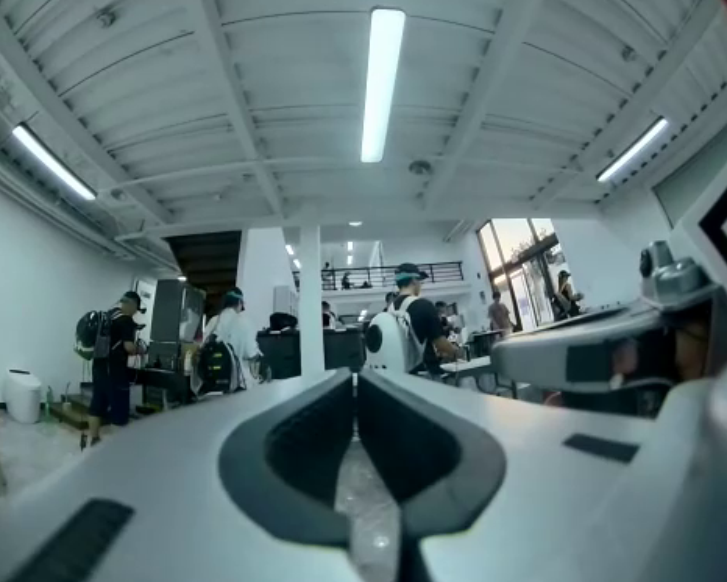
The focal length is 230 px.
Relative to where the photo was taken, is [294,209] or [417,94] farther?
[294,209]

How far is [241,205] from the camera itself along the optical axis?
2.65 m

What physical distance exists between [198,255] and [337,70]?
10.439 ft

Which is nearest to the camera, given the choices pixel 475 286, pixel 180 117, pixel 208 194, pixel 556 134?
pixel 180 117

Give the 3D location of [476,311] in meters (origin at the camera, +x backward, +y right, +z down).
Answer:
(-4.962, 2.484, 0.493)

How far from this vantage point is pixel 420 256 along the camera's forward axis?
502.0 centimetres

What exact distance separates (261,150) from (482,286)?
4926 millimetres

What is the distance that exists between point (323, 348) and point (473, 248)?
4.15 meters

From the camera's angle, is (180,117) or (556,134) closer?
(180,117)

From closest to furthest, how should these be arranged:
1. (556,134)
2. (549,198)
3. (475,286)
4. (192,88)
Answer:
(192,88) → (556,134) → (549,198) → (475,286)

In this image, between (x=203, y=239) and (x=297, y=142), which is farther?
(x=203, y=239)

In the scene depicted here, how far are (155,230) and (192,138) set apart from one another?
5.765ft

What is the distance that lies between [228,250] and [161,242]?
1244 millimetres

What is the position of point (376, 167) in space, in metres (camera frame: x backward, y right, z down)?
(-2.313, 0.150, -1.329)

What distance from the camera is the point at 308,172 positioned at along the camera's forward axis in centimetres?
228.7

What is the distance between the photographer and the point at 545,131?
1.78 meters

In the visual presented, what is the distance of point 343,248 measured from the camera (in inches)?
190.72

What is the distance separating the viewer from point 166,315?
2.53 m

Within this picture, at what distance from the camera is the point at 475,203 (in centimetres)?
302.1

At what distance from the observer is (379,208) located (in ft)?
9.57

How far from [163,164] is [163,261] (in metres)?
2.28

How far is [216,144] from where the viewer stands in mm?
1694

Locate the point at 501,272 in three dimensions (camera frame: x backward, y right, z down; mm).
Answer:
(-5033, 3207, -361)
